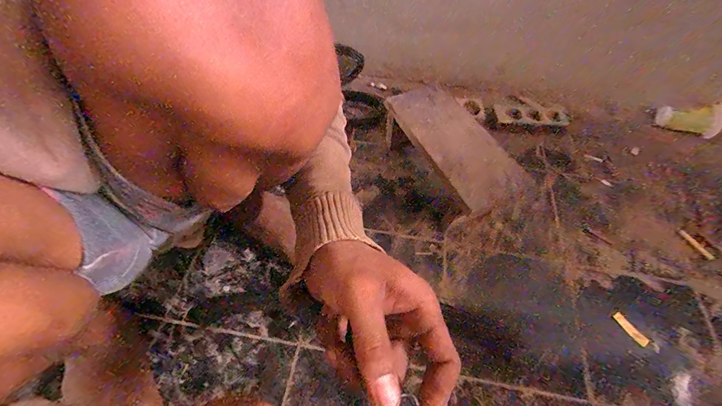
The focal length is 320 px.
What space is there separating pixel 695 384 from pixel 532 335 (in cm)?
19.4

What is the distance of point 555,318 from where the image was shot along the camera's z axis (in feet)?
1.682

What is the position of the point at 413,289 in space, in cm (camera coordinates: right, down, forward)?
(3.5, 5.7, 21.0)

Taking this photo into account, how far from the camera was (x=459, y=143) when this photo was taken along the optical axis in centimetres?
51.9

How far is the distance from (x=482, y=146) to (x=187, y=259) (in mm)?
502

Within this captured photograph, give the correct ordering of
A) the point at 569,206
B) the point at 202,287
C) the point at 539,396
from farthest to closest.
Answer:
1. the point at 569,206
2. the point at 202,287
3. the point at 539,396

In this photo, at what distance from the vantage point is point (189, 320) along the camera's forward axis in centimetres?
45.5

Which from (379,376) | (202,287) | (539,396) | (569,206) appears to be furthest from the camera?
(569,206)

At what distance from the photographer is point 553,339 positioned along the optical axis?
50.7 cm

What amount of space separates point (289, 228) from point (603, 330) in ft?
1.651

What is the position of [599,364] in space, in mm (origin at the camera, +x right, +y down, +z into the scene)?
(355, 241, 472)

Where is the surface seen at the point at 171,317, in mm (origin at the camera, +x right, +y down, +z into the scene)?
(-271, 164, 452)

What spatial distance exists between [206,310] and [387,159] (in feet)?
1.321

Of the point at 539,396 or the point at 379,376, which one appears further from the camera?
the point at 539,396

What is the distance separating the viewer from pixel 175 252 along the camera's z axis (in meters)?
0.495

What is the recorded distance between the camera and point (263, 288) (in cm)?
48.0

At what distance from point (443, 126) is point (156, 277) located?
1.671ft

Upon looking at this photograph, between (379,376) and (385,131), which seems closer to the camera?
(379,376)

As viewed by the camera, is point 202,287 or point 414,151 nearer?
point 202,287

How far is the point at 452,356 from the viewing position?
0.660ft

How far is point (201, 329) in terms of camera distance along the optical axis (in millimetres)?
450

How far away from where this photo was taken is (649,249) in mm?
515

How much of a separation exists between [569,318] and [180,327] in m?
0.592
